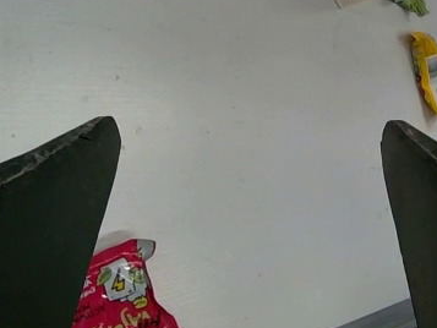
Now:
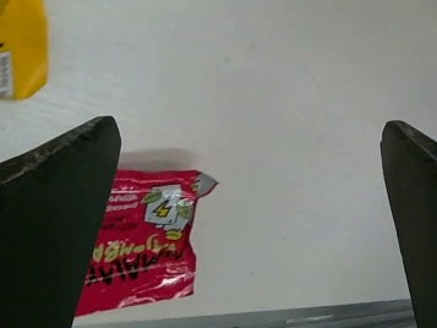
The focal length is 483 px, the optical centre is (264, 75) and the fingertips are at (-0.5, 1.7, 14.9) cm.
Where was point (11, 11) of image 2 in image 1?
out of view
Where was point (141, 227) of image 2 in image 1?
[108, 307]
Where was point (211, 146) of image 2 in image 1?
[140, 212]
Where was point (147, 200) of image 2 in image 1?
[101, 280]
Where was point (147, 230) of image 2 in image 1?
[116, 308]
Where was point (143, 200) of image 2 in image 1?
[98, 281]
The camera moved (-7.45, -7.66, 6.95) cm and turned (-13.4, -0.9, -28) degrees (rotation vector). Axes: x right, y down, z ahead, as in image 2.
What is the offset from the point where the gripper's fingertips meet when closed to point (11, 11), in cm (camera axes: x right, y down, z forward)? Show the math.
In image 1: out of view, so can't triangulate
Depth by eye ≈ 21.0 cm
Right of the camera = (x − centre x) × depth ÷ focal length = (11 − 264) × 21.0 ÷ 483 = -11.0 cm
Down from the camera = (y − centre y) × depth ÷ focal length = (11 − 75) × 21.0 ÷ 483 = -2.8 cm
Offset = (right, down, depth) − fingertips = (-11.0, -2.8, 21.0) − (-0.5, 1.7, 14.9) = (-10.5, -4.5, 6.1) cm
Between the fingers? no
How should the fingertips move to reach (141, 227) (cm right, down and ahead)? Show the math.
In image 1: (108, 307)
Lens distortion: small
Corrected for the turn = (108, 307) rotated by (13.4, 0.9, 28) degrees = (66, 94)
Disparity in y = 94 − 227 = -133 px
Pixels from centre = 94 − 75 = 19 px
Depth = (focal length × move down − pixels from centre × move ahead) ÷ disparity = (483 × (-7.66) − 19 × 6.95) ÷ (-133) = (-3699.78 − 132.05) ÷ (-133) = -3831.83 ÷ (-133) = 28.8 cm
Right of the camera = (x − centre x) × depth ÷ focal length = (141 − 264) × 28.8 ÷ 483 = -7.3 cm
Down from the camera = (y − centre y) × depth ÷ focal length = (227 − 75) × 28.8 ÷ 483 = 9.1 cm
Offset = (right, down, depth) − fingertips = (-7.3, 9.1, 28.8) − (-0.5, 1.7, 14.9) = (-6.8, 7.4, 13.9) cm
Between the fingers? no
